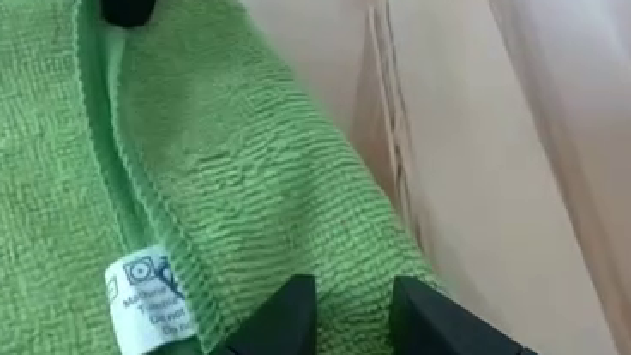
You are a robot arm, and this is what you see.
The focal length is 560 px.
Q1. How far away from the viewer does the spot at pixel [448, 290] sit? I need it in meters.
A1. I'd estimate 0.12 m.

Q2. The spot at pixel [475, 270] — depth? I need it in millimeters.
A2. Around 128 mm.

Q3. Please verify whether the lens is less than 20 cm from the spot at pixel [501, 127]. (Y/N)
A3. Y

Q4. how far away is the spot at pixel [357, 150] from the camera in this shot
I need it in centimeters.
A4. Roughly 15 cm from the viewpoint.

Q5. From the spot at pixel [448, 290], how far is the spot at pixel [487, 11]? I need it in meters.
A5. Around 0.11 m, point to point.

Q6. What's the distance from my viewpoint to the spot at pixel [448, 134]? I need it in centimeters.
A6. That's 16 cm.

